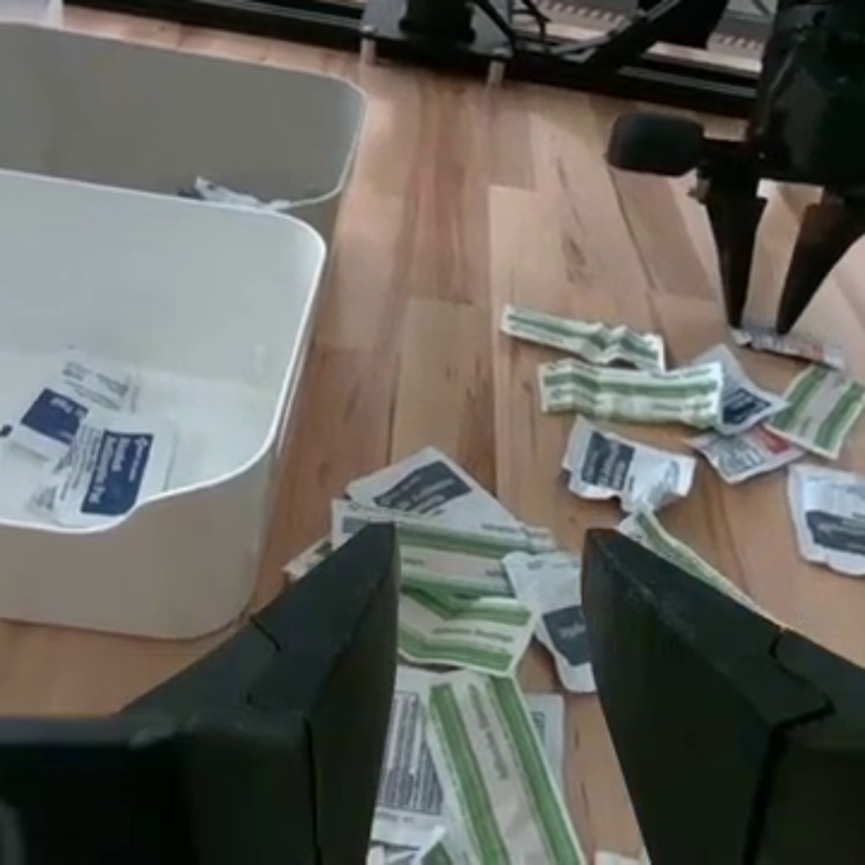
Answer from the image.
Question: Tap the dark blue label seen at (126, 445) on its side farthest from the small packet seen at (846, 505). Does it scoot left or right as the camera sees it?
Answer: right

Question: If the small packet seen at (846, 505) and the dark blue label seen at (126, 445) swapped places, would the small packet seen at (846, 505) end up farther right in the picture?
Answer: no

